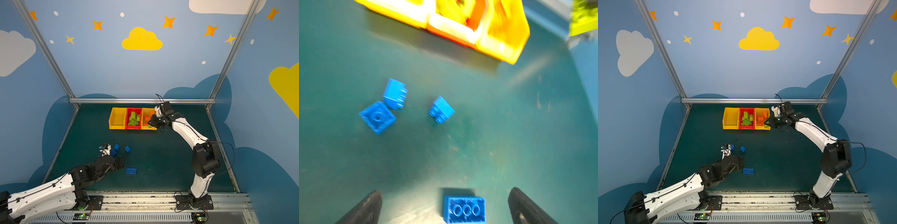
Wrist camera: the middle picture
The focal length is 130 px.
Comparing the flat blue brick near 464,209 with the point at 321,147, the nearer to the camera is the point at 321,147.
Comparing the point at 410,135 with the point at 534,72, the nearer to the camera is the point at 410,135.
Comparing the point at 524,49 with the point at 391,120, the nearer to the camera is the point at 391,120.
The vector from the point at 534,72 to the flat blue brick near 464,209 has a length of 44.0 cm.
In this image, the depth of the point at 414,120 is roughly 21.4 cm.
